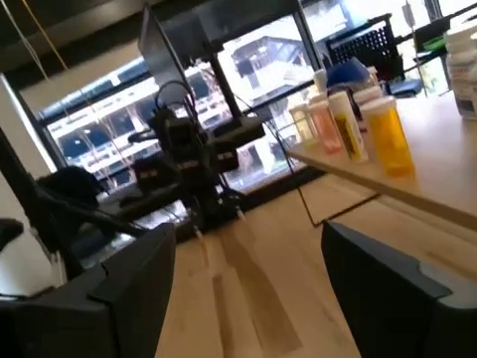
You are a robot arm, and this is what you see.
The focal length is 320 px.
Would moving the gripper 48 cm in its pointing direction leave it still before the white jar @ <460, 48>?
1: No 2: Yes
1
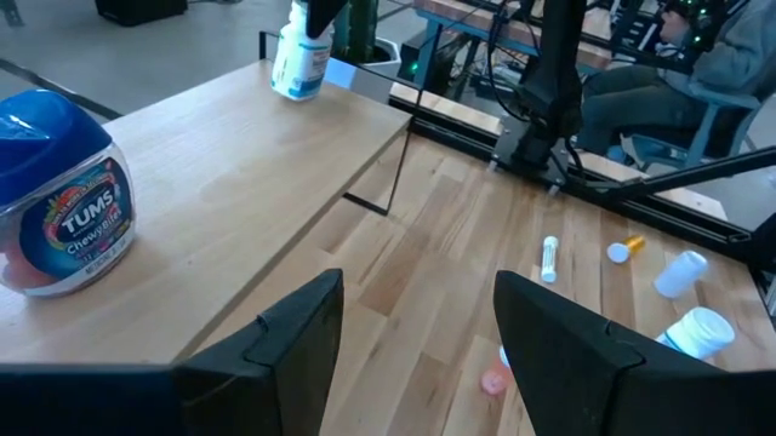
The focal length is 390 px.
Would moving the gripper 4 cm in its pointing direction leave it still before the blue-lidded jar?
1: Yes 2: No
1
